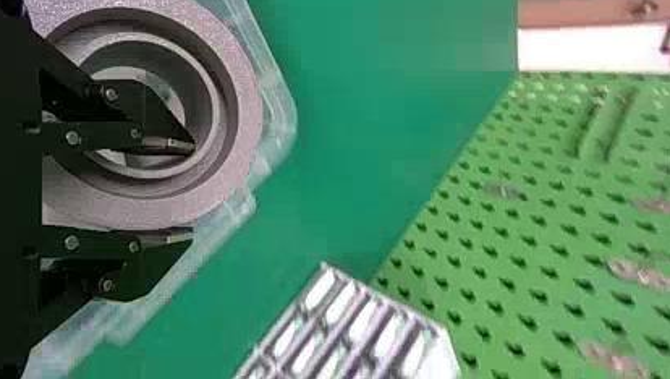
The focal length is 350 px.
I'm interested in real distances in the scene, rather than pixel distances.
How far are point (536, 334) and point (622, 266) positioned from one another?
0.590 feet

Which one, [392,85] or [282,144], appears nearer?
[282,144]

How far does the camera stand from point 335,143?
0.535 metres

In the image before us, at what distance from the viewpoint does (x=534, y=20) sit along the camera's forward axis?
1.442 metres

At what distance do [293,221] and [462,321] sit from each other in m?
0.334

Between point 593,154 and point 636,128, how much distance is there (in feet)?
0.364

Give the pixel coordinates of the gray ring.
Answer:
[241,114]

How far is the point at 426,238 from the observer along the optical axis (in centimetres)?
72.3

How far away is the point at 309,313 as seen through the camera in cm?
51.5

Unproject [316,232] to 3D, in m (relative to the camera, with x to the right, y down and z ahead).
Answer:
(-0.029, 0.068, 0.551)

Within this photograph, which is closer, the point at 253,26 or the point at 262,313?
the point at 253,26

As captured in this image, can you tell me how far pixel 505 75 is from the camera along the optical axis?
945mm

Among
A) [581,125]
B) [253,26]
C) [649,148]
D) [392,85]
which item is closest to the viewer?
[253,26]

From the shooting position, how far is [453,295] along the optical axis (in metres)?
0.619

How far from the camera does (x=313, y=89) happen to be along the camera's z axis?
1.573 feet

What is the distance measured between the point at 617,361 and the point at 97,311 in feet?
2.017

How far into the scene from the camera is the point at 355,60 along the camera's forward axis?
20.63 inches

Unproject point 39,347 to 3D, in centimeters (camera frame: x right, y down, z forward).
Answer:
(-17.9, 9.6, 21.0)
